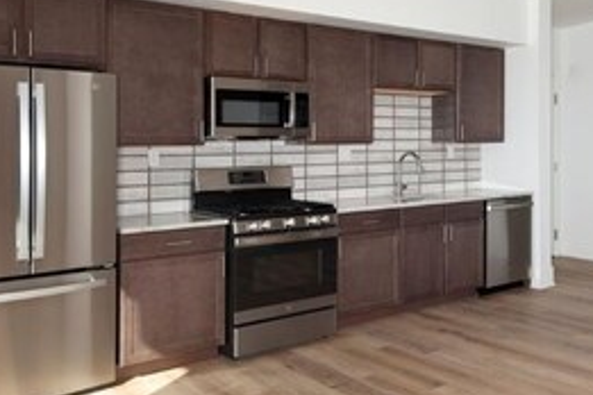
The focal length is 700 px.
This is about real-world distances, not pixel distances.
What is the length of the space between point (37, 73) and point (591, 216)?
6.07 meters

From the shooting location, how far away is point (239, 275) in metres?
4.45

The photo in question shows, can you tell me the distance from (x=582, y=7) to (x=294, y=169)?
3578 millimetres

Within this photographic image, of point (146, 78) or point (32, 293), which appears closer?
point (32, 293)

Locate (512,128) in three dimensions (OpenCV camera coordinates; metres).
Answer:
(2.04, -0.65, 6.32)

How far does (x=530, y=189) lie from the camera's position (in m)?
6.17

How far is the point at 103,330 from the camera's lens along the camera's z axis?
157 inches

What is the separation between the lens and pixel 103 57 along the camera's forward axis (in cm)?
417

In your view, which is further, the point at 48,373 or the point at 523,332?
the point at 523,332

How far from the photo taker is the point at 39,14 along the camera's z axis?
13.0ft

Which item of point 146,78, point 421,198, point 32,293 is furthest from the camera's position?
point 421,198

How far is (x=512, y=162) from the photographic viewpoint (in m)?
6.34

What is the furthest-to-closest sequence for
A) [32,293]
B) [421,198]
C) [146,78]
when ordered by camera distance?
[421,198] → [146,78] → [32,293]

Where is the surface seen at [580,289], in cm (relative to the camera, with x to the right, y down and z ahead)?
(259, 84, 602)

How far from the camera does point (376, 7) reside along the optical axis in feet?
16.9

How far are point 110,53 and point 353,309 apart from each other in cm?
239

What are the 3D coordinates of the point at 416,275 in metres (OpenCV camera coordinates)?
(0.98, 0.62, 5.47)

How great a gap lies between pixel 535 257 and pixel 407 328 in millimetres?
1852

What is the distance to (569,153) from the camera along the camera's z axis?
25.8 feet

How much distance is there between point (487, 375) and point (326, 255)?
4.69 ft

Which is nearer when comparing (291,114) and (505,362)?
(505,362)

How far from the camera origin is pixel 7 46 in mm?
3890

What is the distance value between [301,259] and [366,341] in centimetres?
72
